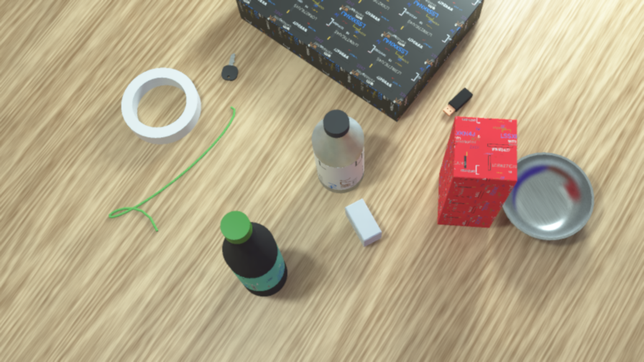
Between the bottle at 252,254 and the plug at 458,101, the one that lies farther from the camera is the plug.
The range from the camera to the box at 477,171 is 0.790 meters.
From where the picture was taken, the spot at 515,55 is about 1.039 meters away.
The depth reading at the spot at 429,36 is 0.997 meters.
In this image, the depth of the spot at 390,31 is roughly 1.002 meters.
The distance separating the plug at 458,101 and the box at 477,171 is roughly 0.242 meters.
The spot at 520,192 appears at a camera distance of 0.970 meters.
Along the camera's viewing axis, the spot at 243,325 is 0.937 meters out.
